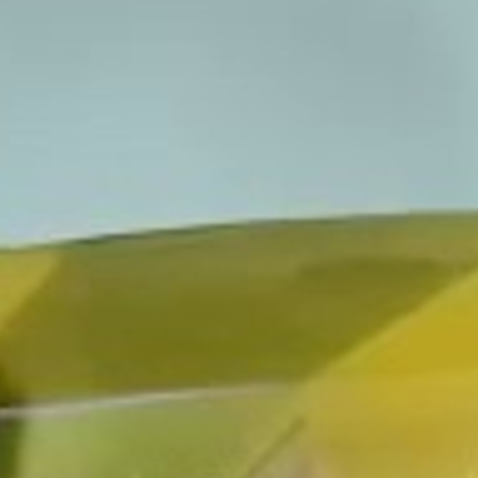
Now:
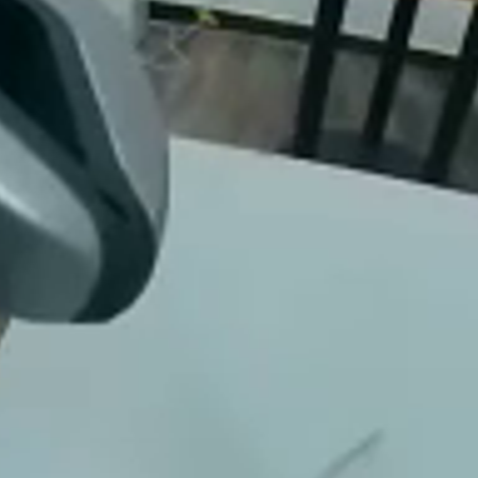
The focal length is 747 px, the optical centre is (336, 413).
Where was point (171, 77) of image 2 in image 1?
out of view
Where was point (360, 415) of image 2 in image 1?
[315, 49]
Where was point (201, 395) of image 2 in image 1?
[23, 71]
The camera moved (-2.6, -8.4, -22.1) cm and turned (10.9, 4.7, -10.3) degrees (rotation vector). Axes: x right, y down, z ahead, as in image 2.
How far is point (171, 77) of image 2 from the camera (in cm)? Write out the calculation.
In image 1: out of view, so can't triangulate
Depth: about 260.4 cm
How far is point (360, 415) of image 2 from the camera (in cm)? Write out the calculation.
In image 1: (315, 49)
Lens distortion: too large to triangulate
Depth: about 49.5 cm
